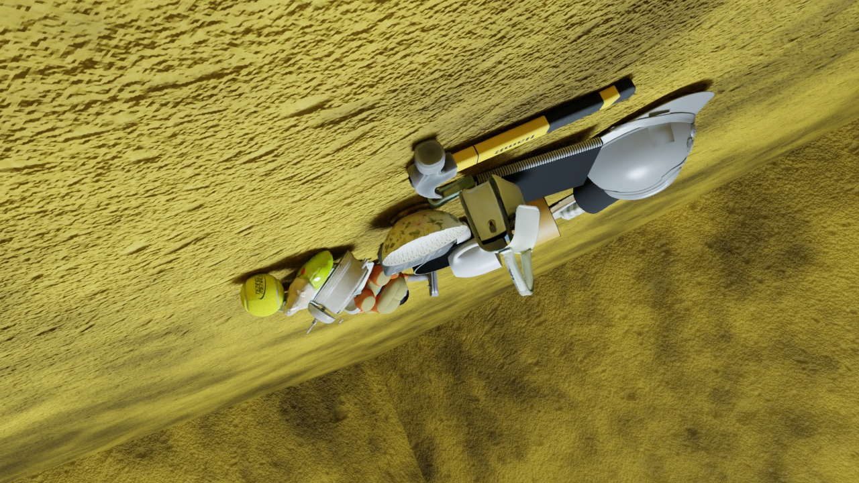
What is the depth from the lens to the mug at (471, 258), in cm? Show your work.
Edges: (451, 271), (496, 254)
Actual size parallel to the image plane ~ 9.1 cm
Size in pixels = sqrt((496 - 451)**2 + (271 - 254)**2) = 48 px
Focal length ~ 620 px
Distance = focal length * actual size / size in pixels = 620 * 9.1 / 48 = 117.5 cm
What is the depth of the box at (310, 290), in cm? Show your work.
Edges: (281, 309), (373, 265)
Actual size parallel to the image plane ~ 18.6 cm
Size in pixels = sqrt((373 - 281)**2 + (309 - 265)**2) = 102 px
Distance = focal length * actual size / size in pixels = 620 * 18.6 / 102 = 113.1 cm
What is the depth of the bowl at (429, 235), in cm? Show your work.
Edges: (381, 263), (467, 226)
Actual size parallel to the image plane ~ 14.8 cm
Size in pixels = sqrt((467 - 381)**2 + (263 - 226)**2) = 94 px
Distance = focal length * actual size / size in pixels = 620 * 14.8 / 94 = 97.6 cm
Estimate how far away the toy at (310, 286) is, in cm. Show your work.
Edges: (329, 251), (285, 315)
Actual size parallel to the image plane ~ 12.3 cm
Size in pixels = sqrt((329 - 285)**2 + (315 - 251)**2) = 78 px
Distance = focal length * actual size / size in pixels = 620 * 12.3 / 78 = 97.8 cm
